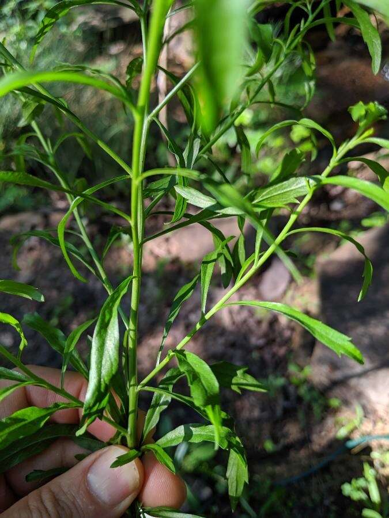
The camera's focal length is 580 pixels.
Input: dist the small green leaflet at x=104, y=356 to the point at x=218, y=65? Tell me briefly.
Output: About 0.093 meters, straight-line.
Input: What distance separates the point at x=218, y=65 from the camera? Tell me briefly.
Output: Maybe 0.105 meters.
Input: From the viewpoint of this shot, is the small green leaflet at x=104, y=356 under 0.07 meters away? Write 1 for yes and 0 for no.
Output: 0
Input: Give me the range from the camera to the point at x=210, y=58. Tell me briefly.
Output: Somewhere near 0.105 meters.
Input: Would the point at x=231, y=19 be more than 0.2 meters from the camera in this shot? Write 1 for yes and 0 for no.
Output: 0
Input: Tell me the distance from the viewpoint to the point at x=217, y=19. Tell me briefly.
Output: I'd estimate 0.105 meters.
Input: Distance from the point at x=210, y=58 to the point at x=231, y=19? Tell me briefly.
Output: Estimated: 0.008 meters.
